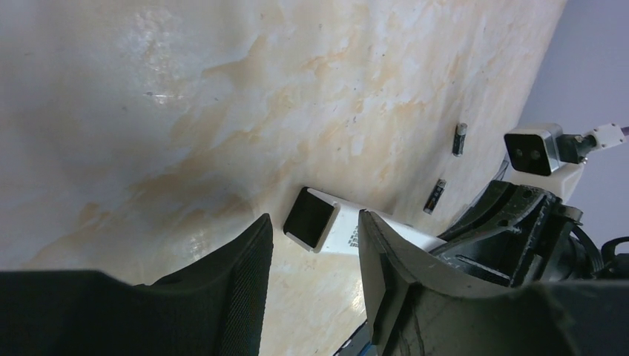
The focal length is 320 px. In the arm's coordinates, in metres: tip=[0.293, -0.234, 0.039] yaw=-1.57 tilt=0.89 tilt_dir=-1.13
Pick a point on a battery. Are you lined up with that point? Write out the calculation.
Battery: pixel (438, 190)
Spot straight below the gripper: (281, 198)
Offset right in the picture ≈ 0.232 m
Offset up in the picture ≈ -0.104 m, ignoring height (the point only appears above the landing spot because of the viewpoint)
Picture right, in the arm's axes = (cos(yaw), sin(yaw)) = (cos(-1.57), sin(-1.57)) = (0.001, -1.000)
Picture up, in the arm's axes = (-sin(yaw), cos(yaw)) = (1.000, 0.001)
Move = offset right × picture right + offset up × picture up = 0.232 × (0.001, -1.000) + (-0.104) × (1.000, 0.001) = (-0.104, -0.232) m
Target = tip + move = (0.293, -0.234) + (-0.104, -0.232) = (0.189, -0.466) m
Length of the move = √((-0.104)² + (-0.232)²) = 0.254 m
Lined up (within 0.02 m)? 0.254 ≥ 0.02, so no
